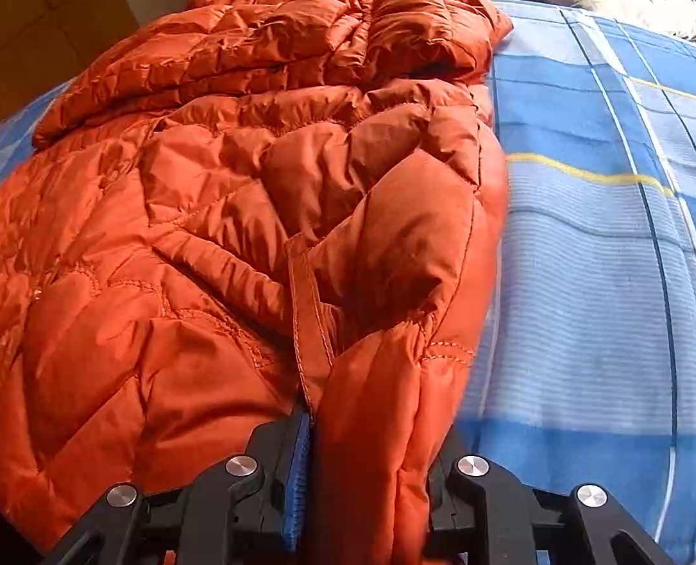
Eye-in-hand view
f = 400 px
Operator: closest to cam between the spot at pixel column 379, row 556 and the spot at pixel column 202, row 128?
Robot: Going with the spot at pixel column 379, row 556.
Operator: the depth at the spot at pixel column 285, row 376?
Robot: The depth is 6.2 in.
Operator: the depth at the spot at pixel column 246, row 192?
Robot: About 8.4 in from the camera.
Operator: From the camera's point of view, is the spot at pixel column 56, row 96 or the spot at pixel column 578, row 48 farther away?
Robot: It's the spot at pixel column 56, row 96.
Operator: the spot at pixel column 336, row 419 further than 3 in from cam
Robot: yes
